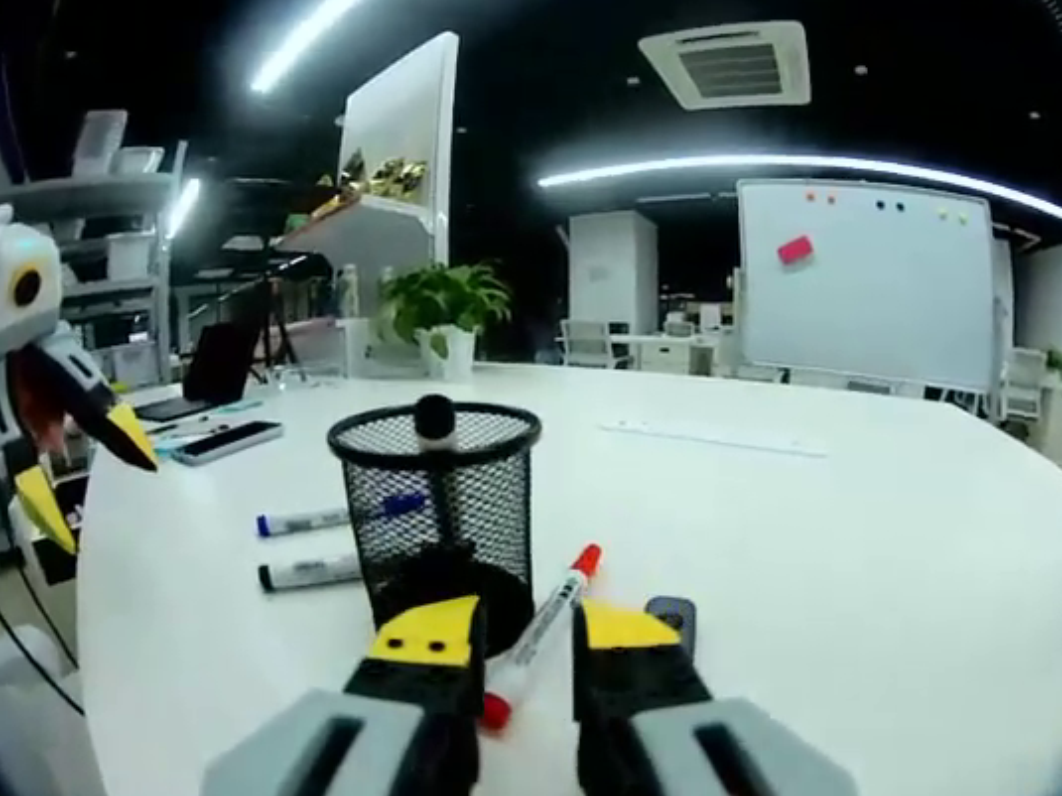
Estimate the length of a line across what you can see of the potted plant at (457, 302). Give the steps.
Physical size ≈ 28.4 cm
Endpoints: (412, 342), (493, 272)
Size in pixels = √((493 - 412)² + (342 - 272)²) = 107 px
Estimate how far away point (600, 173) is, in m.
4.03
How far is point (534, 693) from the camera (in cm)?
13.4
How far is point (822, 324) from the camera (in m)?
1.00
